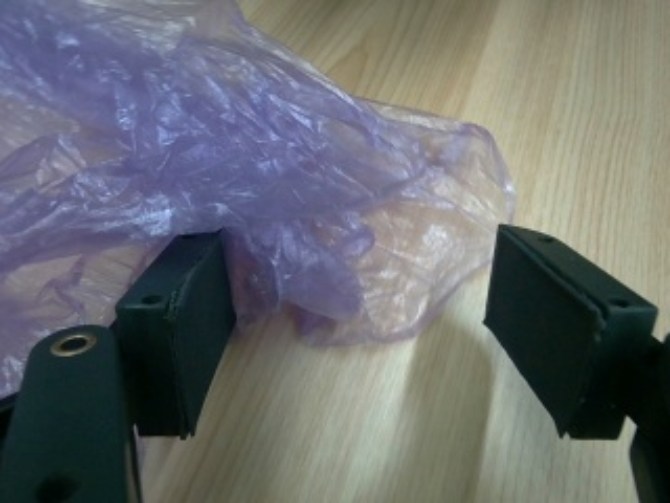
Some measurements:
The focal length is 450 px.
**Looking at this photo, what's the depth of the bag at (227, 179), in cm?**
About 10.4 cm

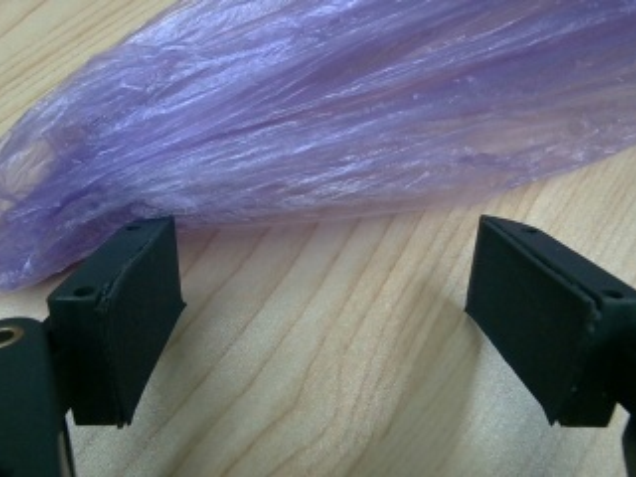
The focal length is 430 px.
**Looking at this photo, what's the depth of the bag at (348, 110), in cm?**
About 11.4 cm

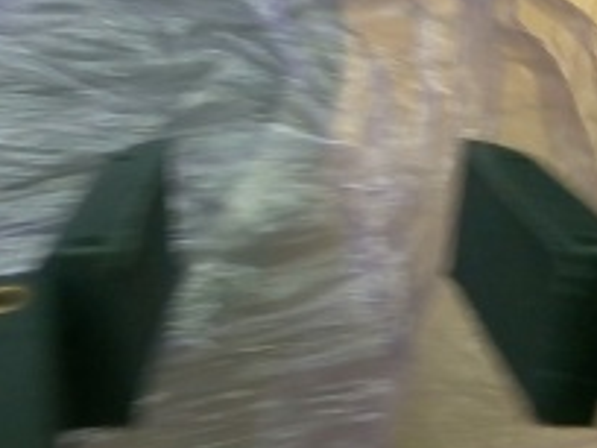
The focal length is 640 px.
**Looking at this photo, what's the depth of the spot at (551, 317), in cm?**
About 7.5 cm

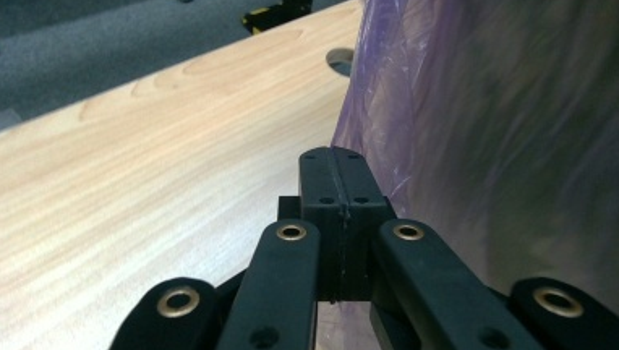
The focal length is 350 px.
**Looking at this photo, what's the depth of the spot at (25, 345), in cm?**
About 16.0 cm

